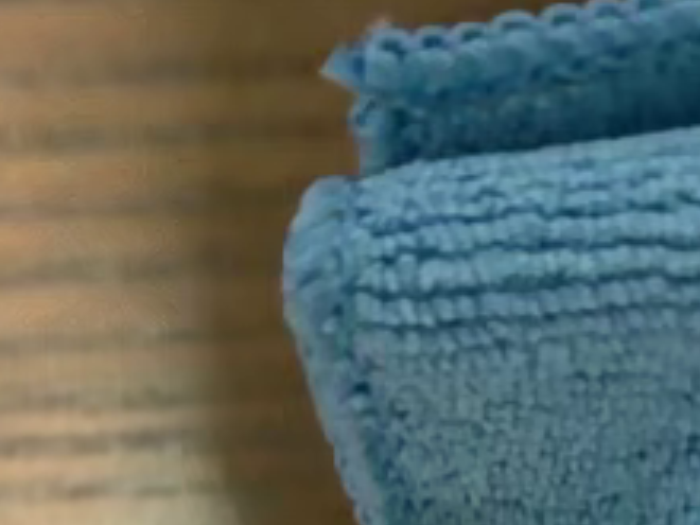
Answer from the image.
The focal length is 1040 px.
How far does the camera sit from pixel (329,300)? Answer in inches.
3.1 inches

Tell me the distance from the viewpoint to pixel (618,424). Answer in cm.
7.7 centimeters

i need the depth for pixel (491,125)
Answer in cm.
8.2 centimeters

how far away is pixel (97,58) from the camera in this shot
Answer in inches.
3.6 inches

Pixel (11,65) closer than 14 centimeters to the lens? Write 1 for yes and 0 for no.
1

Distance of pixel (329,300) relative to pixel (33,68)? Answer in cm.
3.3 centimeters

